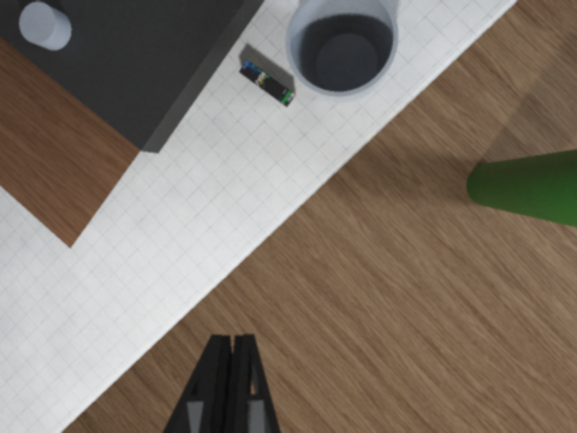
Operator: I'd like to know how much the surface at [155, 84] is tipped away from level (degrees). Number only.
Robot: 0
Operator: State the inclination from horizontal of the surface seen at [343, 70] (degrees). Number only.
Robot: 0
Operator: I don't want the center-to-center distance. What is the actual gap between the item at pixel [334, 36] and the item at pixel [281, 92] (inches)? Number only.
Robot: 0.7
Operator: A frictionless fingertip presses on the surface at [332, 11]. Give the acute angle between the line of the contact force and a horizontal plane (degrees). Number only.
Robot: 7
